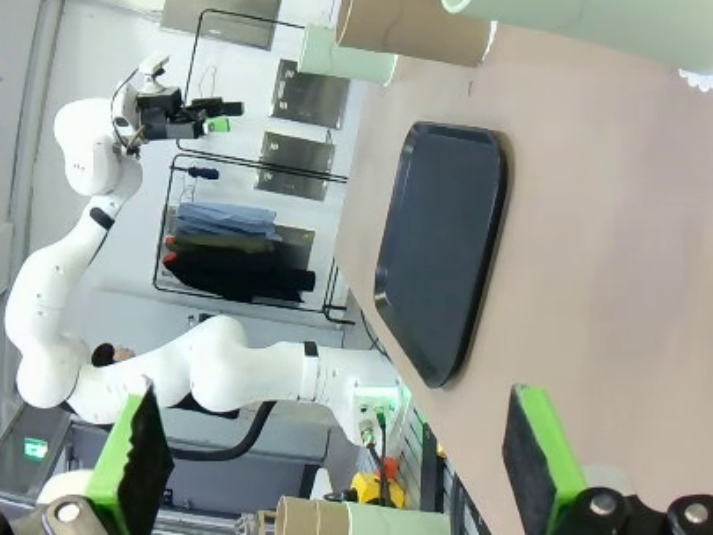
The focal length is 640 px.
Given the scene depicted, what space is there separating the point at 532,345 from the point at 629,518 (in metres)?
0.399

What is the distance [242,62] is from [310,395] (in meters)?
3.554

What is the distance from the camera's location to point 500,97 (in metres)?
0.608

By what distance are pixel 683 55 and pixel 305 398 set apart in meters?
0.955

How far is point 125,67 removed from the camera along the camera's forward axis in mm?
4086

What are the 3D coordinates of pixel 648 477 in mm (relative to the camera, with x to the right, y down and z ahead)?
(166, 121, 325)

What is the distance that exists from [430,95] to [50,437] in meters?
4.705

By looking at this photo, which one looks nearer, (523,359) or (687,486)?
(687,486)

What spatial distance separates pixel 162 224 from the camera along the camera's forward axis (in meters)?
4.298

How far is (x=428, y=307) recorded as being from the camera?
2.331 ft

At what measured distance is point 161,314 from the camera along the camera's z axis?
14.567 ft

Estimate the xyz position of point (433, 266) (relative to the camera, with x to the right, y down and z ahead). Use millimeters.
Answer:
(87, -1, 713)

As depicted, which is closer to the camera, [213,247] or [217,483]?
[213,247]

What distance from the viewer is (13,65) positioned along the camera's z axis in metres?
3.417

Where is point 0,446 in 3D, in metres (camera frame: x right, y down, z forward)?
(-2.680, 1.408, 4.221)

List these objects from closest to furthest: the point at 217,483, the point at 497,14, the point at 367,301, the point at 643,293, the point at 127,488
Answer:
the point at 127,488
the point at 497,14
the point at 643,293
the point at 367,301
the point at 217,483

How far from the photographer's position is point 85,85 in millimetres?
4058

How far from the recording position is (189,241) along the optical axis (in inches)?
165.19

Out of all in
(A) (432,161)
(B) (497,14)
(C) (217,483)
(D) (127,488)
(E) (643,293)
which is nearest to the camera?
(D) (127,488)

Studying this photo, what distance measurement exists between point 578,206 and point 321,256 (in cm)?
405.2

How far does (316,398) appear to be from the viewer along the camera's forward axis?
1.150 meters

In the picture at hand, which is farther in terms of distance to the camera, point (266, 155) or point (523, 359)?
point (266, 155)

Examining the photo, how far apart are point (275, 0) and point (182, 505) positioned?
3.995 meters
